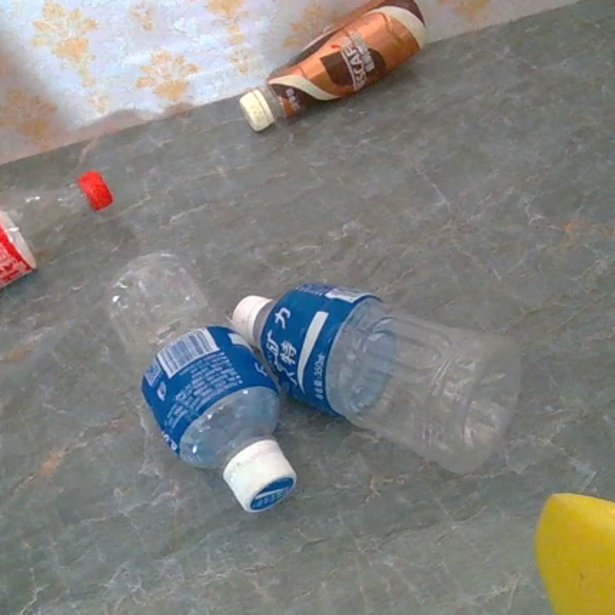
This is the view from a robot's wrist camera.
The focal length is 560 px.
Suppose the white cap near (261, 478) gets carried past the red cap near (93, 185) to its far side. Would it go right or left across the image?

left

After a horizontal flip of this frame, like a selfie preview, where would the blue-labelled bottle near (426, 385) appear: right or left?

left

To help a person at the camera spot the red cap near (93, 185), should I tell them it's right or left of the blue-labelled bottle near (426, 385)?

left

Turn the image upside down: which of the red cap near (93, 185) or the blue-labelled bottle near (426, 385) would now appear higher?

the blue-labelled bottle

